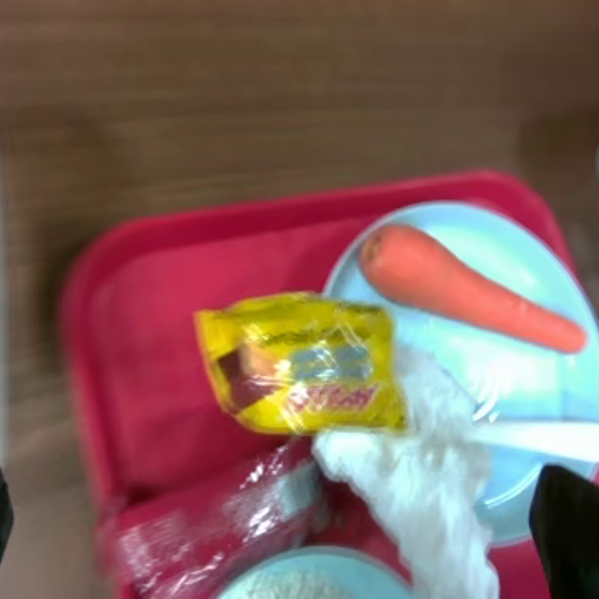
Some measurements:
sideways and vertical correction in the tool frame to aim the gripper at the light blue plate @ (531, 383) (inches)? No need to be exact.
Move 6 inches to the right and 4 inches down.
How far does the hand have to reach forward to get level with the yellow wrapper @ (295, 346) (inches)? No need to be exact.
Roughly 4 inches ahead of the tips.
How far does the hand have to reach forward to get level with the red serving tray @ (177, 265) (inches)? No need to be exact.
Roughly 7 inches ahead of the tips.
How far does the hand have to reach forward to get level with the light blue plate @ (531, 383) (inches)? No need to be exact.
Roughly 8 inches ahead of the tips.
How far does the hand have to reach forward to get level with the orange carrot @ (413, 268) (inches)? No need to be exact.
Roughly 7 inches ahead of the tips.
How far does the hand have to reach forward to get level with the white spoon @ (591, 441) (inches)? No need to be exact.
Roughly 6 inches ahead of the tips.
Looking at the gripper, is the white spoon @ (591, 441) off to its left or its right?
Right, that's it.
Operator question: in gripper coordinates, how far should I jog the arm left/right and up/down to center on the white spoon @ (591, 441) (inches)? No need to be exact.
The sideways and vertical offset from the gripper's axis to the white spoon @ (591, 441) is 7 inches to the right and 5 inches down.
